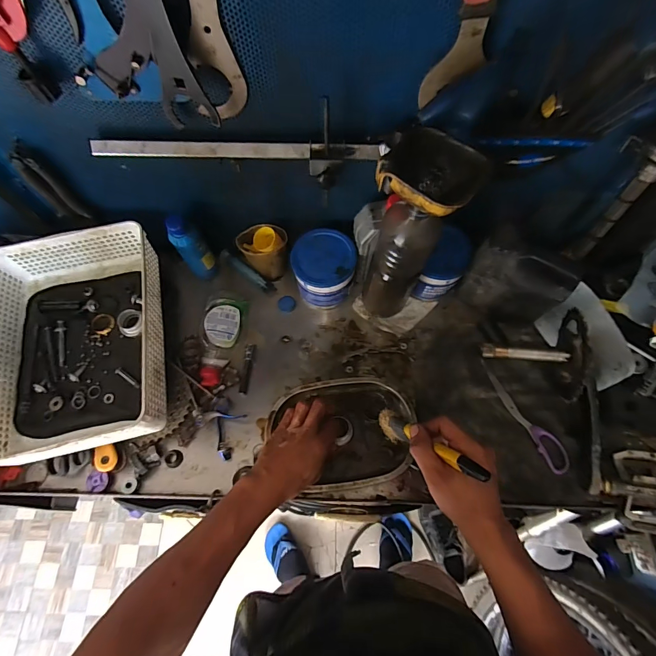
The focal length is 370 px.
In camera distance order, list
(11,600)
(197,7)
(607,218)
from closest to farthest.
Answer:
(197,7) < (607,218) < (11,600)

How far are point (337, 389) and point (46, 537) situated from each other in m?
1.336

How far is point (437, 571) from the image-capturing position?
649mm

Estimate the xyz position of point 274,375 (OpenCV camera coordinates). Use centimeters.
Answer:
(-8.9, 7.9, 62.3)

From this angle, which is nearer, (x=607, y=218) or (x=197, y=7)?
(x=197, y=7)

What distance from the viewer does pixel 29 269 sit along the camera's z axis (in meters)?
0.612

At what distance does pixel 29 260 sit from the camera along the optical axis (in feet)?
1.977

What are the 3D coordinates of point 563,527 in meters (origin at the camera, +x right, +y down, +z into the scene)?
(0.590, 0.499, 0.937)

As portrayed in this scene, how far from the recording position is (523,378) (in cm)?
60.6

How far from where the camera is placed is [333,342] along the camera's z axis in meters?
0.644

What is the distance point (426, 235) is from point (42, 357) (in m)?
0.600

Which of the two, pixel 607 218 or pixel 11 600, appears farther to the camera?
pixel 11 600

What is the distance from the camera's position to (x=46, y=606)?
47.34 inches

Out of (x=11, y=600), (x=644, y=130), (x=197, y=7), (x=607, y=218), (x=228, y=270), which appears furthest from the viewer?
(x=11, y=600)

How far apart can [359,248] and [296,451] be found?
31.7cm

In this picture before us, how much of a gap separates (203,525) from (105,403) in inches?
10.17

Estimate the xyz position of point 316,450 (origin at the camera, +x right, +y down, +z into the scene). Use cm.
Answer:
(-1.5, 16.1, 49.1)

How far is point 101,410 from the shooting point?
0.555 metres

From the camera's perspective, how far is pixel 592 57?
0.344m

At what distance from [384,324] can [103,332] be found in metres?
0.459

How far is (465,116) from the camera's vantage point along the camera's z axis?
13.49 inches

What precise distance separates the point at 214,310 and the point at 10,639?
1389 mm
